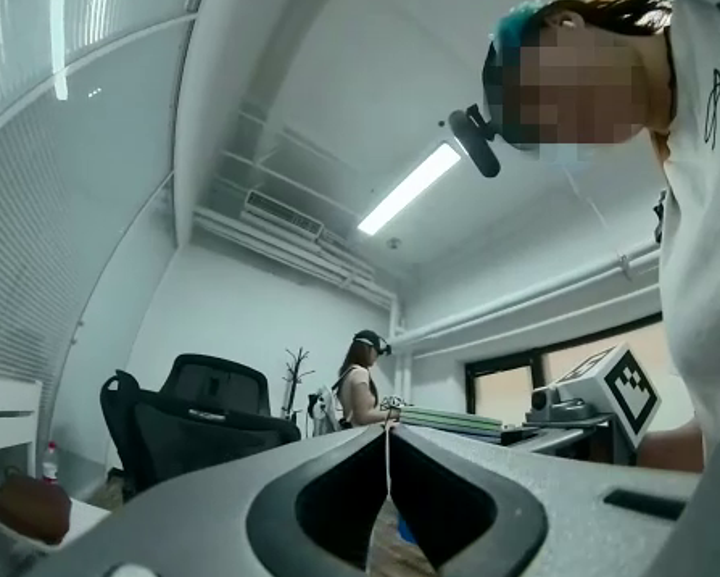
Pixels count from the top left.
The camera is separated from the point at (519, 286) by 2.2 meters.
The camera is separated from the point at (316, 276) by 3.3 meters.
The camera is separated from the point at (587, 307) by 1.7 meters.
